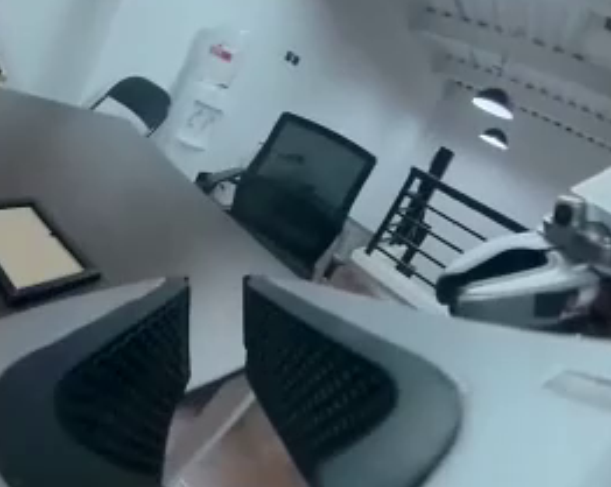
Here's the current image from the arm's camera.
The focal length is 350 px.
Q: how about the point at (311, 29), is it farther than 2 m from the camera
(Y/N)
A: Y
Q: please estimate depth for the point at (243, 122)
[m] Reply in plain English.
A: 2.6 m from the camera.
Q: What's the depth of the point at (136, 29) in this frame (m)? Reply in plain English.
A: Depth: 1.3 m.
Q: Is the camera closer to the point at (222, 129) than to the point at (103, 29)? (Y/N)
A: N
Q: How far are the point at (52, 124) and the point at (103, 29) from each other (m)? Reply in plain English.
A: roughly 1.1 m
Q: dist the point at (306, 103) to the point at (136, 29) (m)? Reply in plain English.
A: approx 2.0 m
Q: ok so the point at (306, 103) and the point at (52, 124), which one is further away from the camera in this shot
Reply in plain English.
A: I think the point at (306, 103).
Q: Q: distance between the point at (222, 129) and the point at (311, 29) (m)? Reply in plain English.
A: Around 1.1 m.
